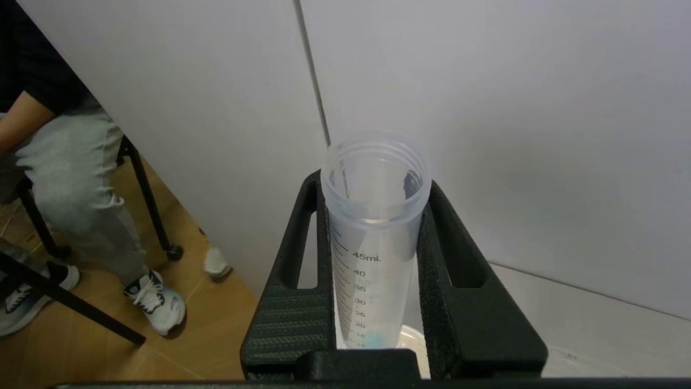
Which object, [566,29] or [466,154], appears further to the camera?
[466,154]

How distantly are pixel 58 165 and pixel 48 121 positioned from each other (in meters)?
0.193

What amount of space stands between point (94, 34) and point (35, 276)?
768 millimetres

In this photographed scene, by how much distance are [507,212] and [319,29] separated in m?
0.235

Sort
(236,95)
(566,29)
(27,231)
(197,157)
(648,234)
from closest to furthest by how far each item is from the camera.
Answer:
(566,29) → (648,234) → (236,95) → (197,157) → (27,231)

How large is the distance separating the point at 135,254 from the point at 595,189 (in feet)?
4.087

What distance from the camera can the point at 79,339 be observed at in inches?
51.39

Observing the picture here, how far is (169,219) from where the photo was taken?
161.8cm

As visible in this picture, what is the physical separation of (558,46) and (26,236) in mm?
2180

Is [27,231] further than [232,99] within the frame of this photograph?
Yes

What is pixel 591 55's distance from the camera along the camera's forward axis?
0.661 ft

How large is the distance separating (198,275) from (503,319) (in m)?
1.497

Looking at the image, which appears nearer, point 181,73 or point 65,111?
point 181,73

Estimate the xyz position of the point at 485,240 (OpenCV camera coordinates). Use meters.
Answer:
(0.156, 0.052, 0.377)

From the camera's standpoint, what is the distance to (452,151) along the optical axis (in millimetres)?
303

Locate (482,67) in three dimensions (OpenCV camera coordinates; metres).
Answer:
(0.095, -0.084, 0.235)

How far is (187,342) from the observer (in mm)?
1227

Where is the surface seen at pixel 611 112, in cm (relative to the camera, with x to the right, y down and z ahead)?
(17.3, -5.1, 22.1)

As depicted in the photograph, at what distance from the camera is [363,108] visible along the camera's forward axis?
0.309 m

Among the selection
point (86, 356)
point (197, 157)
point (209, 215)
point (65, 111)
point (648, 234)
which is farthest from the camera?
point (86, 356)

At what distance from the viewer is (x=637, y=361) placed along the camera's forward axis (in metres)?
0.316

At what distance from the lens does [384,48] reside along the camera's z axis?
25.6 cm

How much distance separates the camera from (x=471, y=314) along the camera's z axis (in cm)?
7.2
